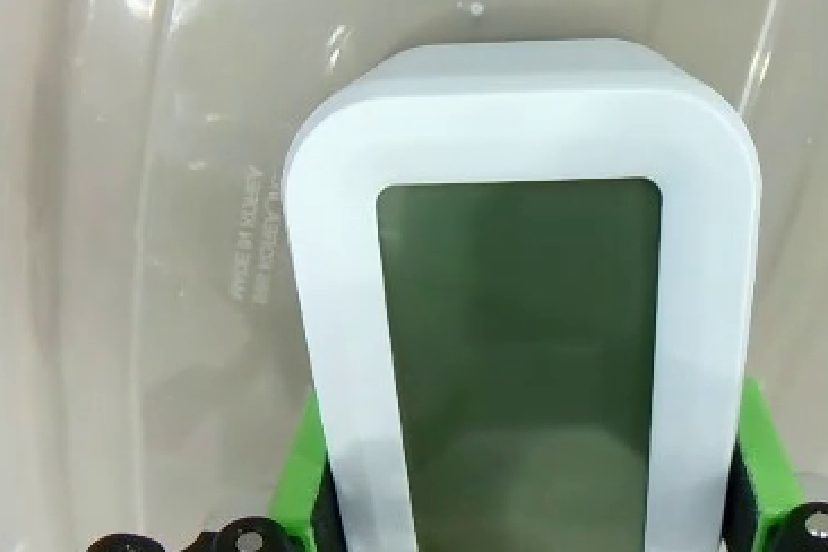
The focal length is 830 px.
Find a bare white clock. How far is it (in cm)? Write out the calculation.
Location: (523, 340)
Edges: (315, 371), (742, 361)
Size in pixels = √((742 - 315)² + (371 - 361)²) = 427 px
Real size ≈ 6.0 cm
Depth = focal length · real size / size in pixels = 830 · 6.0 / 427 = 11.7 cm
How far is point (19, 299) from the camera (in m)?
0.164
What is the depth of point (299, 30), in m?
0.152
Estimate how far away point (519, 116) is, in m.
0.101
